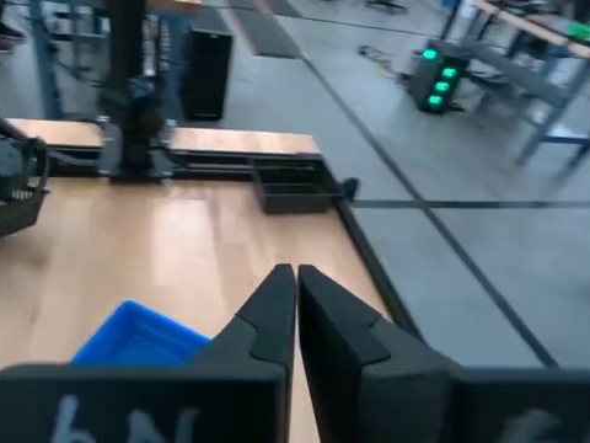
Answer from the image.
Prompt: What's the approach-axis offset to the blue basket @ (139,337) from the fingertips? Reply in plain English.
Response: Counting only the direction the gripper points, the blue basket @ (139,337) is ahead of the jaw tips by 11.5 inches.

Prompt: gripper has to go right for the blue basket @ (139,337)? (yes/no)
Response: no

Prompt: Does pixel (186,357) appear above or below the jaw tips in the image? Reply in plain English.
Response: Pixel (186,357) appears below the jaw tips in the image.

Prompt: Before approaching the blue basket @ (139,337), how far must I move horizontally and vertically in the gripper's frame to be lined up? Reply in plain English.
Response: The alignment correction needed for the blue basket @ (139,337) in the gripper's frame is 5.7 inches left and 9.4 inches down.

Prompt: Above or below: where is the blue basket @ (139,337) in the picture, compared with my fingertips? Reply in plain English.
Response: The blue basket @ (139,337) appears below the fingertips in the picture.

